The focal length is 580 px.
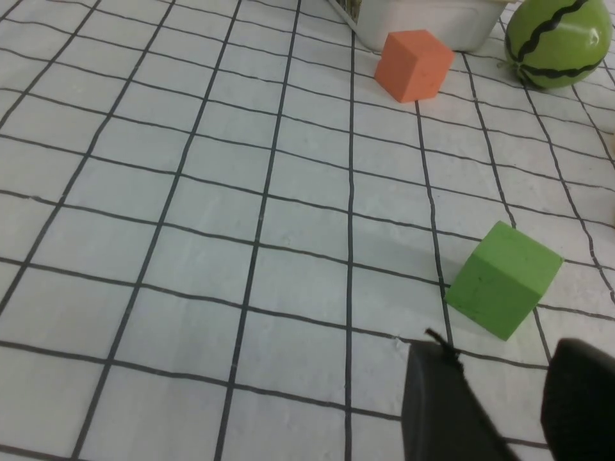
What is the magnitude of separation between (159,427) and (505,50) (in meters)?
0.40

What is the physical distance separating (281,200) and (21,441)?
171 millimetres

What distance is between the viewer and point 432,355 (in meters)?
0.11

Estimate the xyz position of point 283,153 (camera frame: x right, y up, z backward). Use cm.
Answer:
(-1.4, 4.5, -34.1)

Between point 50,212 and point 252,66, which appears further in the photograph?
point 252,66

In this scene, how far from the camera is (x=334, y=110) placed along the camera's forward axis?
1.270ft

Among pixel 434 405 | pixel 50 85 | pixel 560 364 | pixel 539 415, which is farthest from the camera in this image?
pixel 50 85

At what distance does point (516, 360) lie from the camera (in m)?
0.28

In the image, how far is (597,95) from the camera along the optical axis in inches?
19.61

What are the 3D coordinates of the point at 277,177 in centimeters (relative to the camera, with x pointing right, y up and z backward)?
(-1.7, 3.0, -32.5)

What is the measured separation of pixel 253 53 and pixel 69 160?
173mm

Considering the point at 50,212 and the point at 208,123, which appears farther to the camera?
the point at 208,123

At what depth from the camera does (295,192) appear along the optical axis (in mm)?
321

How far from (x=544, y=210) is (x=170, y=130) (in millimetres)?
230

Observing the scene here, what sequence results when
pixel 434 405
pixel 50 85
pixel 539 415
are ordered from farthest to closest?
pixel 50 85, pixel 539 415, pixel 434 405

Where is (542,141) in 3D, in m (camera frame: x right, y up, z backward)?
(0.166, 0.063, -0.423)

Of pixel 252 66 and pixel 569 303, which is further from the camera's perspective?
pixel 252 66

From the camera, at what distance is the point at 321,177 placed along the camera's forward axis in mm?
335

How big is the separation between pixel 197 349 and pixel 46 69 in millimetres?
213

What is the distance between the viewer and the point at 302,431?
0.22 meters

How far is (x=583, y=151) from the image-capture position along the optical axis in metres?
0.43

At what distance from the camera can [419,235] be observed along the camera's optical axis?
1.053ft

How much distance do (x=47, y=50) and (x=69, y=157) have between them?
104 mm
